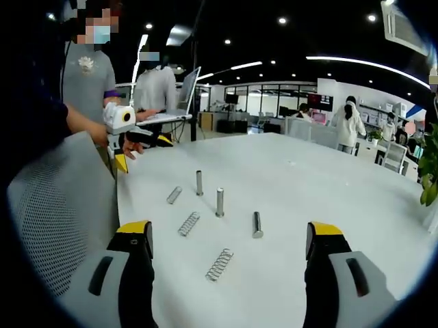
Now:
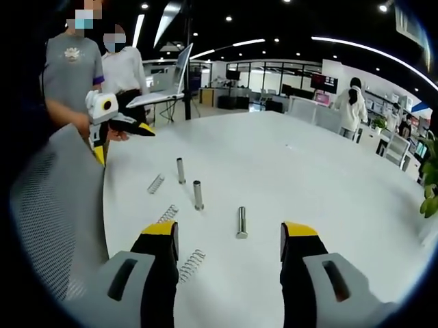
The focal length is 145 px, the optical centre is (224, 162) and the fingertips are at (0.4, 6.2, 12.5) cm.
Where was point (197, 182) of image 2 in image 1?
[219, 191]
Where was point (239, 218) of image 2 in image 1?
[255, 222]
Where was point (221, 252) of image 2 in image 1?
[244, 250]
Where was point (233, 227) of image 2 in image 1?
[249, 229]
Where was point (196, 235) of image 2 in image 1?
[220, 237]
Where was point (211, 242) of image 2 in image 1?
[233, 242]
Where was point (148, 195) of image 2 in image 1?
[167, 204]
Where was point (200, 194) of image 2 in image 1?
[221, 202]
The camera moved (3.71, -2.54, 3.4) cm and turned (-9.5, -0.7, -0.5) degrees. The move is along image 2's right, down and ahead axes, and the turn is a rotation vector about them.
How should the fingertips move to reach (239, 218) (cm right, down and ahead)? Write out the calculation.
Match in image 1: (255, 222)
Lens distortion: small
With the camera's turn undone = (255, 222) rotated by (9.5, 0.7, 0.5) degrees = (255, 196)
Disparity in y = 196 - 218 = -22 px
Pixels from centre = 196 - 162 = 34 px
Depth = (focal length * move down - pixels from centre * move ahead) / disparity = (145 * (-2.54) - 34 * 3.4) / (-22) = (-368.3 - 115.6) / (-22) = -483.9 / (-22) = 22.0 cm
Right of the camera ≈ 2.5 cm
Down from the camera ≈ 9.1 cm
From the fingertips = (right, down, depth) - fingertips = (2.5, 9.1, 22.0) - (0.4, 6.2, 12.5) = (2.1, 2.9, 9.5) cm
Would closing now pinch that exact spot? no
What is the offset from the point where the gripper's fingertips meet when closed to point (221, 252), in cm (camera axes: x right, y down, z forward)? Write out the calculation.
Match in image 1: (244, 250)
Lens distortion: noticeable, but triangulation still works here
With the camera's turn undone = (244, 250) rotated by (9.5, 0.7, 0.5) degrees = (244, 220)
Disparity in y = 220 - 252 = -32 px
Pixels from centre = 220 - 162 = 58 px
Depth = (focal length * move down - pixels from centre * move ahead) / disparity = (145 * (-2.54) - 58 * 3.4) / (-32) = (-368.3 - 197.2) / (-32) = -565.5 / (-32) = 17.7 cm
Right of the camera ≈ -0.4 cm
Down from the camera ≈ 12.8 cm
From the fingertips = (right, down, depth) - fingertips = (-0.4, 12.8, 17.7) - (0.4, 6.2, 12.5) = (-0.8, 6.6, 5.2) cm
Would closing now pinch that exact spot? no
